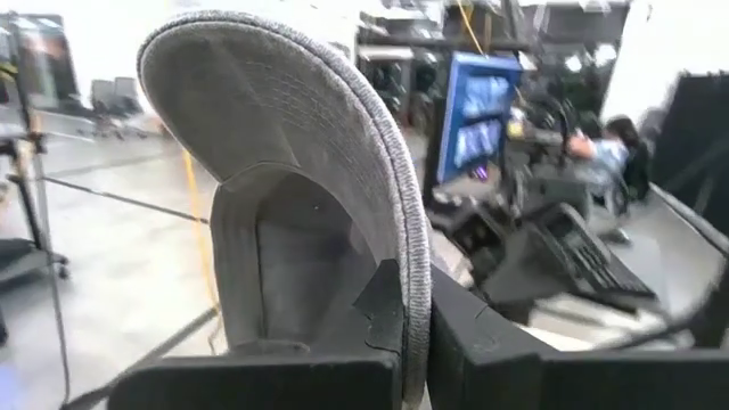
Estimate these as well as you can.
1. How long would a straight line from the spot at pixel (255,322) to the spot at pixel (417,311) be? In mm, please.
About 132 mm
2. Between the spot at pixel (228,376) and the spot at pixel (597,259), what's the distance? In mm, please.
About 318 mm
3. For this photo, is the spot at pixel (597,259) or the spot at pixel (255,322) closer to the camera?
The spot at pixel (255,322)
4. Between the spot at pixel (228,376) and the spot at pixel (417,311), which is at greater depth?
The spot at pixel (417,311)
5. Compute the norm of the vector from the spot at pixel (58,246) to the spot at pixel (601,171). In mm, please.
About 4524 mm
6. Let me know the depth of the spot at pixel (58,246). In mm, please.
About 2937 mm
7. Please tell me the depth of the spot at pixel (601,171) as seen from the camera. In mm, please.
About 3103 mm
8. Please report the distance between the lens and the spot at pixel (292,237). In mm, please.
About 193 mm
